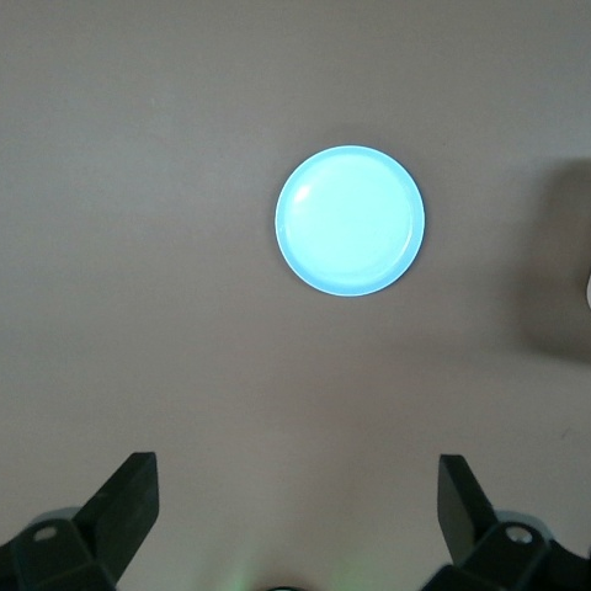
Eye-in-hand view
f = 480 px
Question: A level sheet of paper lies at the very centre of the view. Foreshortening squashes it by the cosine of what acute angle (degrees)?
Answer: 12

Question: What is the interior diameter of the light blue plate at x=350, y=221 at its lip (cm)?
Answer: 16.8

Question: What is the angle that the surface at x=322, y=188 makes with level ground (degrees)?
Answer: 1

